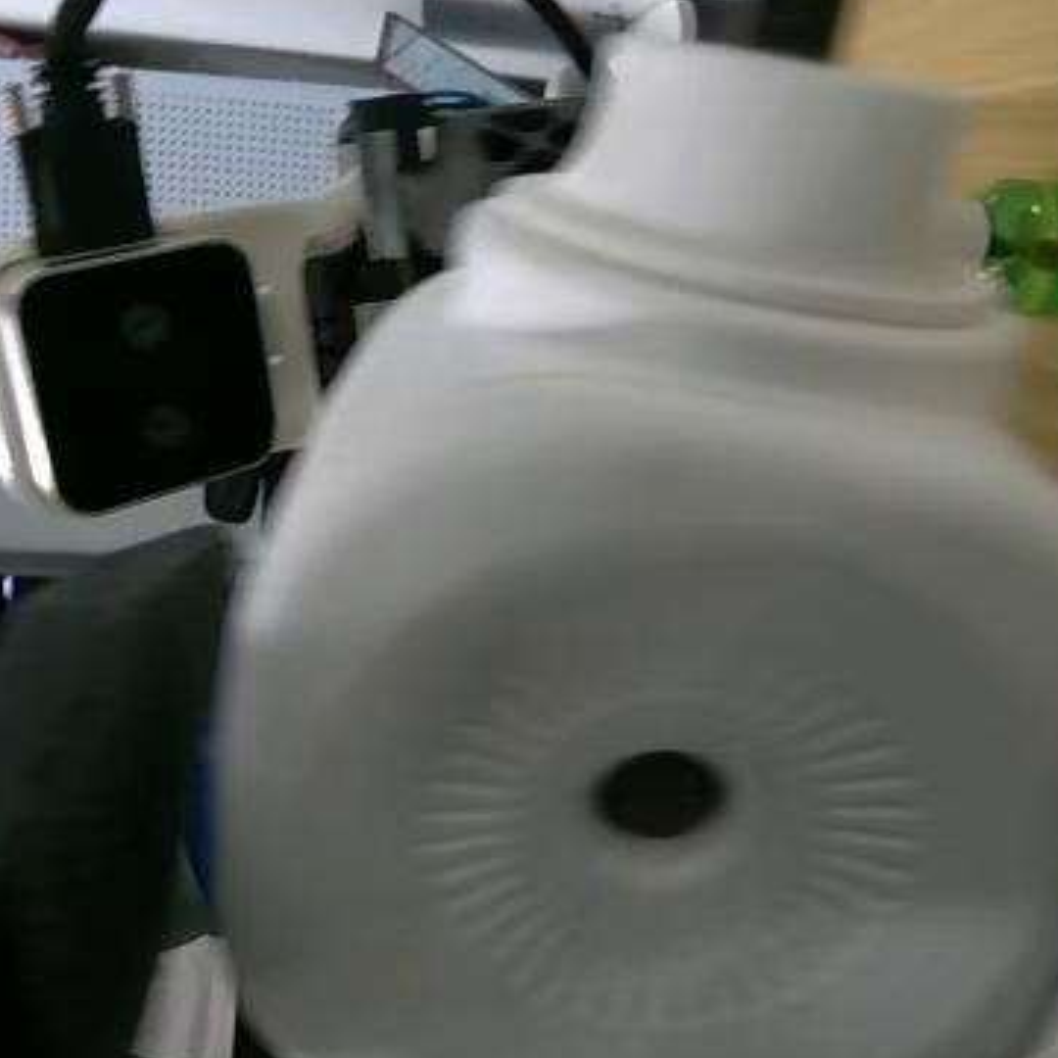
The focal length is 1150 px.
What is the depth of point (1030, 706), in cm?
6.9
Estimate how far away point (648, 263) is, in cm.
6.8
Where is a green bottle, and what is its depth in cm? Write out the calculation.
Pixel: (1041, 221)
Edges: (1041, 183), (1041, 312)
Size in pixels = 312 - 183 = 129 px
Actual size ~ 4.3 cm
Distance = focal length * actual size / size in pixels = 1150 * 4.3 / 129 = 38.3 cm
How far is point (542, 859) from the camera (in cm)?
7.8
